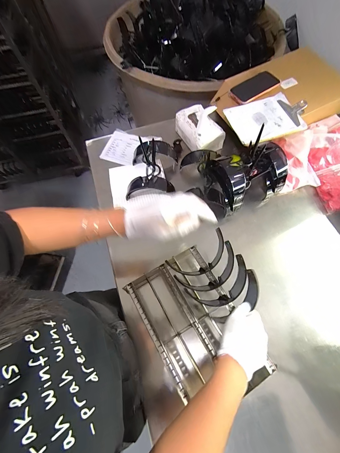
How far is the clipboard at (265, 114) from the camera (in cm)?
64.1
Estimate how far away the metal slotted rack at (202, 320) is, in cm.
48.1
